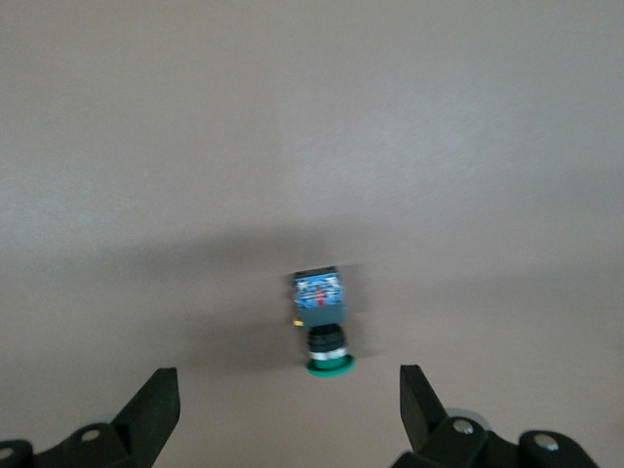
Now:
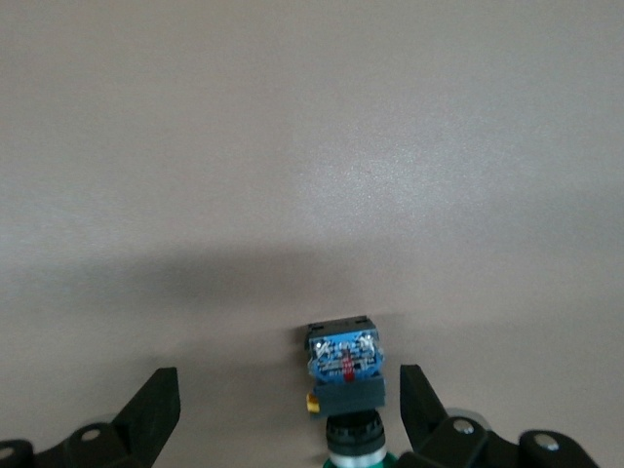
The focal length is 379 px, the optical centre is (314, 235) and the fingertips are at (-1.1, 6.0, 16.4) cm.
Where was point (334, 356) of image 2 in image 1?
[310, 289]
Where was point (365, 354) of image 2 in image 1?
[331, 288]
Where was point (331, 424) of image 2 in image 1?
[310, 334]
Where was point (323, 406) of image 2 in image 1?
[305, 322]
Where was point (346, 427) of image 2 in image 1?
[320, 335]
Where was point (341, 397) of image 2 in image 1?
[316, 316]
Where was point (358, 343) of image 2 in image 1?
[326, 281]
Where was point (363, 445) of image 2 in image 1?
[330, 345]
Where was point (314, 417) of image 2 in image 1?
[299, 329]
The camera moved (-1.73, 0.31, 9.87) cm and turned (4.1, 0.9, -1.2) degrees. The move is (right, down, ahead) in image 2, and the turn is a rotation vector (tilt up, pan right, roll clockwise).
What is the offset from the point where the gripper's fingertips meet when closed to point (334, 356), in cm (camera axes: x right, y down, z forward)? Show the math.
Same point in image 1: (310, 289)
Lens distortion: small
With the camera's turn undone = (310, 289) rotated by (-4.1, -0.9, 1.2) degrees = (303, 317)
Parallax in y = 317 − 356 = -39 px
Pixels from centre = 317 − 235 = 82 px
Depth = (focal length × move down − pixels from centre × move ahead) ÷ parallax = (379 × 0.31 − 82 × 9.87) ÷ (-39) = (117.49 − 809.34) ÷ (-39) = -691.85 ÷ (-39) = 17.7 cm
Right of the camera = (x − centre x) × depth ÷ focal length = (334 − 314) × 17.7 ÷ 379 = 0.9 cm
Down from the camera = (y − centre y) × depth ÷ focal length = (356 − 235) × 17.7 ÷ 379 = 5.7 cm
Offset = (right, down, depth) − fingertips = (0.9, 5.7, 17.7) − (-1.1, 6.0, 16.4) = (2.0, -0.3, 1.3) cm
Between the fingers? maybe
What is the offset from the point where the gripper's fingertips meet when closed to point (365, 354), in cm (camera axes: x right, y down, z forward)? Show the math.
Same point in image 1: (331, 288)
Lens distortion: small
With the camera's turn undone = (331, 288) rotated by (-4.1, -0.9, 1.2) degrees = (324, 316)
Parallax in x = 324 − 365 = -41 px
Pixels from centre = 324 − 314 = 10 px
Depth = (focal length × move right − pixels from centre × move ahead) ÷ parallax = (379 × (-1.73) − 10 × 9.87) ÷ (-41) = (-655.67 − 98.7) ÷ (-41) = -754.37 ÷ (-41) = 18.4 cm
Right of the camera = (x − centre x) × depth ÷ focal length = (365 − 314) × 18.4 ÷ 379 = 2.5 cm
Down from the camera = (y − centre y) × depth ÷ focal length = (354 − 235) × 18.4 ÷ 379 = 5.8 cm
Offset = (right, down, depth) − fingertips = (2.5, 5.8, 18.4) − (-1.1, 6.0, 16.4) = (3.6, -0.2, 2.0) cm
Between the fingers? no
